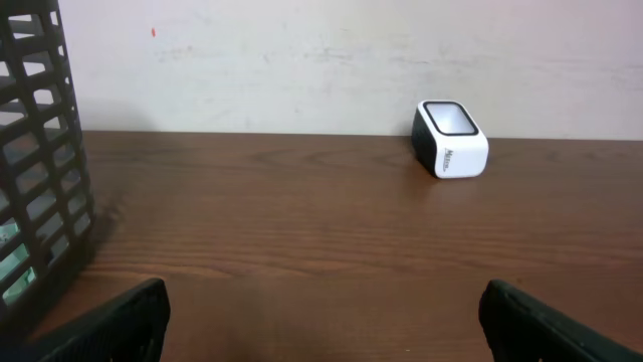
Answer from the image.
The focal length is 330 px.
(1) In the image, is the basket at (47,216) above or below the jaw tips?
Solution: Above
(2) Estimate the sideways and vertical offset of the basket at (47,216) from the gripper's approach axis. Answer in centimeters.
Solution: Left by 20.8 centimetres and down by 5.9 centimetres
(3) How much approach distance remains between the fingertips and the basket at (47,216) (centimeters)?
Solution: About 13.6 centimetres
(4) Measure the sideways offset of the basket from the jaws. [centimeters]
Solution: Left by 20.8 centimetres
